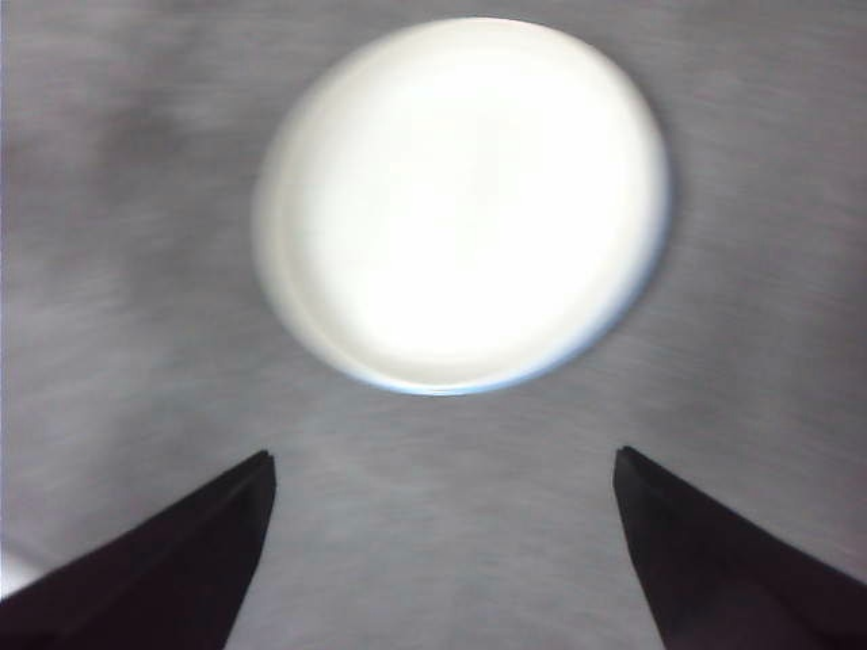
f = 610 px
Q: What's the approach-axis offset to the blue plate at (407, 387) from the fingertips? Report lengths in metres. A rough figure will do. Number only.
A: 0.17
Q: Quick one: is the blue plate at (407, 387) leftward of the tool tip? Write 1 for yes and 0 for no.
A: 1
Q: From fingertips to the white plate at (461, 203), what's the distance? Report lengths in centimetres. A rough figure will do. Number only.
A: 24
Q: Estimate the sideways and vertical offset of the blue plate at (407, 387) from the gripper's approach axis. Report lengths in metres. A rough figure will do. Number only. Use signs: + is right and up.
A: (-0.02, -0.07)
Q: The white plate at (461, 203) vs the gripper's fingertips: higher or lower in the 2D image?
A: higher
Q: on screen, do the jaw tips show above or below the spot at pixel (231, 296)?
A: below
